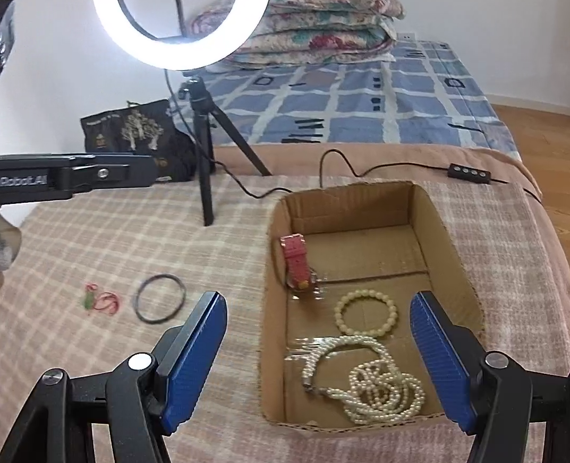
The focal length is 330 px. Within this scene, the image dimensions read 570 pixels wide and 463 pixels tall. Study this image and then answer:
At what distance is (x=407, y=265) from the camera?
34.0cm

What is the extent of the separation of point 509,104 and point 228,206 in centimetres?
156.7

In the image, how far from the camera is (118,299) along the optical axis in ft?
1.248

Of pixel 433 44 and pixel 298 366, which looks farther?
pixel 433 44

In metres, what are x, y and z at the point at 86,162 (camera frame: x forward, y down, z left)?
(0.140, -0.032, 0.100)

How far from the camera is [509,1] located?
933 millimetres

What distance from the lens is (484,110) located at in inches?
25.10

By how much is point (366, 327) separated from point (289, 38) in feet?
3.319

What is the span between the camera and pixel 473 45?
3.797ft

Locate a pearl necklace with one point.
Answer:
(377,383)

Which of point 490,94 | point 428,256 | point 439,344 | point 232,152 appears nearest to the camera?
point 439,344

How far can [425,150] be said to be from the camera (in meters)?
0.504

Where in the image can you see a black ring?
[159, 298]

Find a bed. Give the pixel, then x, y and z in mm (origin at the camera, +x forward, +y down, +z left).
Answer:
(60, 240), at (487, 23, 405)

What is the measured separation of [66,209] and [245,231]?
0.421 meters

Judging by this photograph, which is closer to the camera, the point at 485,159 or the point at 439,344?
the point at 439,344

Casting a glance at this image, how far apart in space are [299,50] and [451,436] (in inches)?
44.42

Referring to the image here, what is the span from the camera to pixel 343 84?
83.5cm

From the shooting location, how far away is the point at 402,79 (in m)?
0.826

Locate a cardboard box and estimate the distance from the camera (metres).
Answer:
(436,229), 0.308 metres

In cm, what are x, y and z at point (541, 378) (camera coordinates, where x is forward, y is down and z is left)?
(6.1, 4.1, -6.7)
